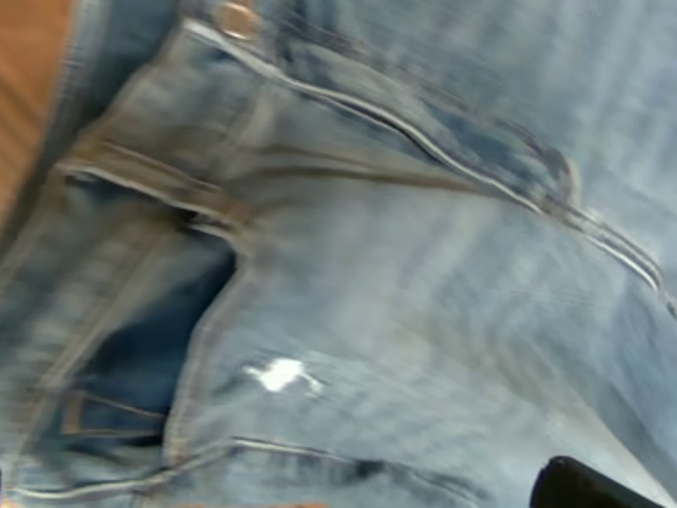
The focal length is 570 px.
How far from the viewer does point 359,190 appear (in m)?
0.268

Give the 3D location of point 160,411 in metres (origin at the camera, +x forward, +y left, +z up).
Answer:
(0.260, 0.085, -0.075)

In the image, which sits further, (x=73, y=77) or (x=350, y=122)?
(x=350, y=122)

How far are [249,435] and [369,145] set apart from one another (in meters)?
0.153

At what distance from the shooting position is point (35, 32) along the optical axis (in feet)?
0.682

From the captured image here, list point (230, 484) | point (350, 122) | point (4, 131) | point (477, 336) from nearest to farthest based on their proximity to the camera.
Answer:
point (4, 131)
point (350, 122)
point (230, 484)
point (477, 336)

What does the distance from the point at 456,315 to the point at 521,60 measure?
0.413 ft

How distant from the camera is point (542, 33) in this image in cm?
27.8

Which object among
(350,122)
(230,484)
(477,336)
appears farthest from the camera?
(477,336)

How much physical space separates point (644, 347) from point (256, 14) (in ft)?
0.931

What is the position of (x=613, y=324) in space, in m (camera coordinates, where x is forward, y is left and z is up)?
(0.336, -0.153, -0.040)

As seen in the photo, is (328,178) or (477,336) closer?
(328,178)

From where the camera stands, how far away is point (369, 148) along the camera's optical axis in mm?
265

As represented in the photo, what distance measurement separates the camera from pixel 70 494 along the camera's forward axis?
0.826ft

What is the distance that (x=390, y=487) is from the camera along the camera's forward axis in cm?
30.9

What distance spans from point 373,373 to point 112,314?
130 mm

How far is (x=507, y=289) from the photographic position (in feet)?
1.001

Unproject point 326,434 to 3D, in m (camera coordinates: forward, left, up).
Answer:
(0.289, 0.007, -0.093)

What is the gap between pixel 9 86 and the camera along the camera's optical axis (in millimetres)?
209

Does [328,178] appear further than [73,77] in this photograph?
Yes

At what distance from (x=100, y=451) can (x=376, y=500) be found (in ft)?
0.495

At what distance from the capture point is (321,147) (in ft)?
0.850

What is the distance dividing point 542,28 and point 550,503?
9.46 inches
